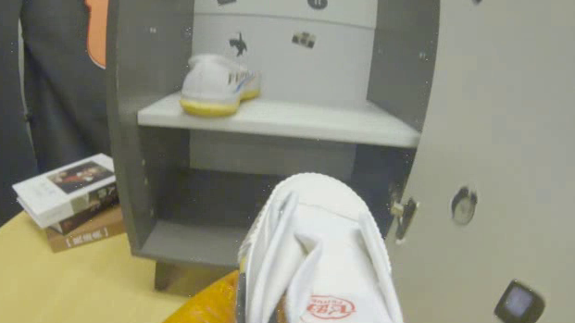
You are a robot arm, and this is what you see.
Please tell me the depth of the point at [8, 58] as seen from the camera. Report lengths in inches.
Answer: 23.7 inches
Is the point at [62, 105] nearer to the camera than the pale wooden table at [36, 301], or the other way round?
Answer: The pale wooden table at [36, 301]
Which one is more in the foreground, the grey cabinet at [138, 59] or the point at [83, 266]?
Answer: The grey cabinet at [138, 59]
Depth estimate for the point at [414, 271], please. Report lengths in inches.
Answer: 12.3 inches
